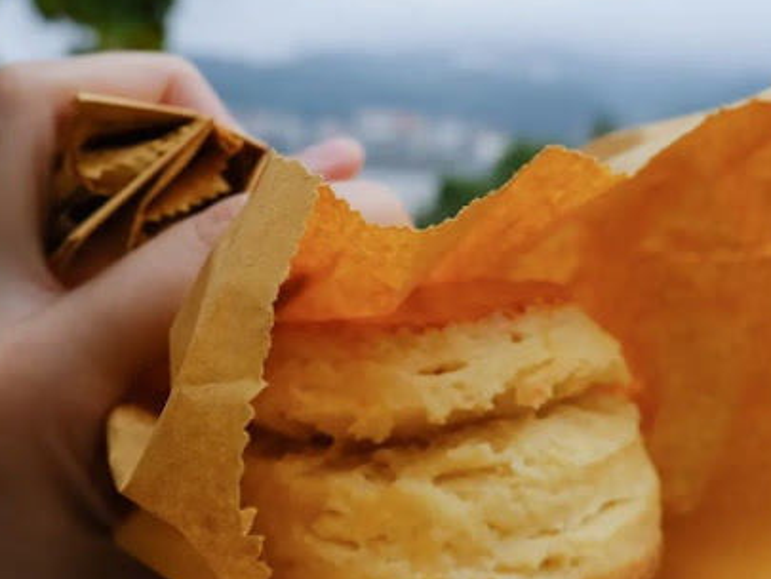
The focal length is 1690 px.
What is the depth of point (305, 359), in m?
0.245
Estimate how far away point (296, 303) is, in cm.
24.2
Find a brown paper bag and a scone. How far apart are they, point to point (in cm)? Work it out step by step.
Brown paper bag: at (711, 345), depth: about 28.4 cm
Scone: at (452, 473), depth: about 24.5 cm
Gap across the image: about 4.5 cm
Depth gap = 28.4 - 24.5 = 3.9 cm
Total distance = sqrt(gap across the image^2 + depth gap^2) = sqrt(4.5^2 + 3.9^2) = 6.0 cm
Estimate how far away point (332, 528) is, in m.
0.240
